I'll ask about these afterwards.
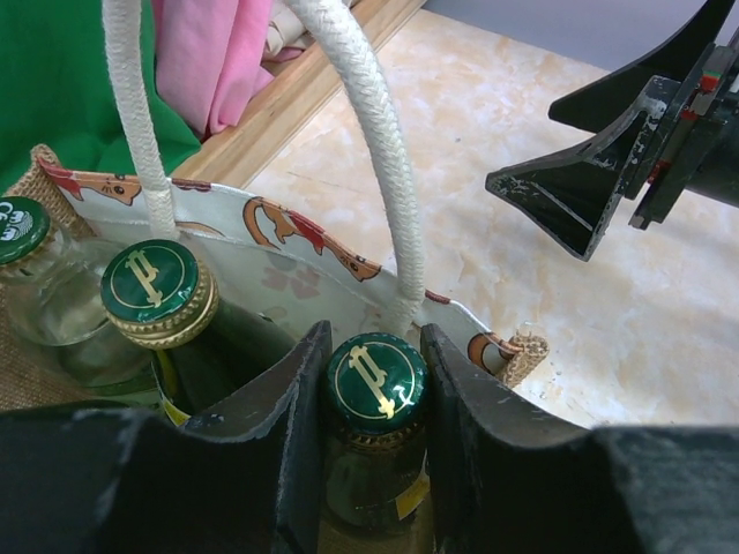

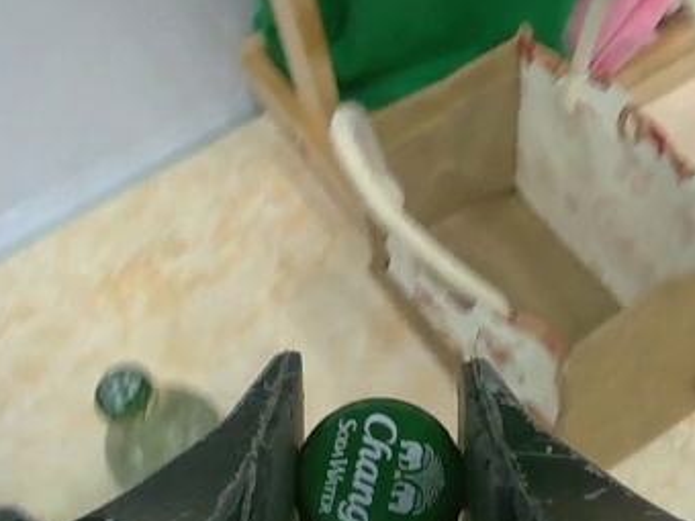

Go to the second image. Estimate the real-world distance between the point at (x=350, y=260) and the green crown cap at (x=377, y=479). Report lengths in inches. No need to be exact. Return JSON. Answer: {"estimate_in": 19}
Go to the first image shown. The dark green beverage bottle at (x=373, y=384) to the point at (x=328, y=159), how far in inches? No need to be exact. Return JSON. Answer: {"estimate_in": 12}
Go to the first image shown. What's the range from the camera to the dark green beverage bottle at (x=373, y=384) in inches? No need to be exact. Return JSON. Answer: {"estimate_in": 4}
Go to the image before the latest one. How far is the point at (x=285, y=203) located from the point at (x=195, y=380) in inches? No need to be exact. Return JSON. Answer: {"estimate_in": 9}
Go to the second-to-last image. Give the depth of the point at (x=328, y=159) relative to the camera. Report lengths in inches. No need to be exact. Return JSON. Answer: {"estimate_in": 15}
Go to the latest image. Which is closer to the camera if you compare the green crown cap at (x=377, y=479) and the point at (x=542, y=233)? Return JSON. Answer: {"estimate": "green crown cap at (x=377, y=479)"}
